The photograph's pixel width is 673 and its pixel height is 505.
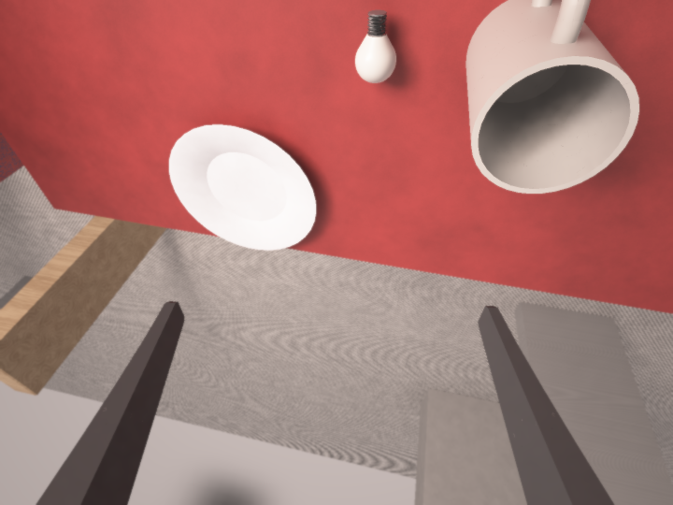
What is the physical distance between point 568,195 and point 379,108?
0.17 meters

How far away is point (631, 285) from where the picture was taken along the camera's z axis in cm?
35.2

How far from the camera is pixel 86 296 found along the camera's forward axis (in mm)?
1361

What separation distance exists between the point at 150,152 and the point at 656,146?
1.372 feet

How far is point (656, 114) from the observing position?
245 millimetres

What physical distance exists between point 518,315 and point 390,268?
1.996 feet

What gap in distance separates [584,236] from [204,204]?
0.36 metres

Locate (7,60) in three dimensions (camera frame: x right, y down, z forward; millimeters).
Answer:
(-284, -166, 321)

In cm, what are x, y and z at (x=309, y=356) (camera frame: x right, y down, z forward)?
(-17.9, 70.1, 249.6)

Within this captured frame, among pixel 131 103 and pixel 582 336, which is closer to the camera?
pixel 131 103

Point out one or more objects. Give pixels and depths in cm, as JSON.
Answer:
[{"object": "bulb", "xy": [376, 50], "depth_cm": 23.1}, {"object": "plate", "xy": [242, 187], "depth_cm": 36.2}, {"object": "mug", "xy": [548, 106], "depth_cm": 23.3}]

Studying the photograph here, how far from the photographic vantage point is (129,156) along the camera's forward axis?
1.216 feet

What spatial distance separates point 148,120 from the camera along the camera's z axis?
1.096 feet

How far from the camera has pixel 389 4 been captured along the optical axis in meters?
0.23

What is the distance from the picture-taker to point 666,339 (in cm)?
165.0

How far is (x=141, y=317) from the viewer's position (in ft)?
8.57

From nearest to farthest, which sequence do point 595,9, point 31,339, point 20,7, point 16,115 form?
point 595,9 < point 20,7 < point 16,115 < point 31,339

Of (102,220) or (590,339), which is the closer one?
(102,220)
